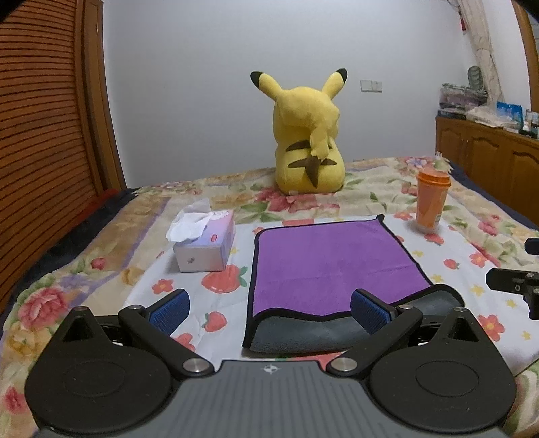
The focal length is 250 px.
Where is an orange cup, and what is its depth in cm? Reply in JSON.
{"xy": [433, 183], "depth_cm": 42.9}
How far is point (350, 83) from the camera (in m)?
1.490
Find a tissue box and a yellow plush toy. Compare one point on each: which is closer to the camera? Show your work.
Tissue box: pixel (208, 253), depth ≈ 42.5 cm
Yellow plush toy: pixel (309, 164), depth ≈ 72.0 cm
Compare the depths: 42.5 < 72.0
Closer to the camera: tissue box
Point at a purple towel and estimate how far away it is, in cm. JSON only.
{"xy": [309, 270], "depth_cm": 41.7}
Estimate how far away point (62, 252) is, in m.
0.478
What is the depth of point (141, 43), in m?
1.253
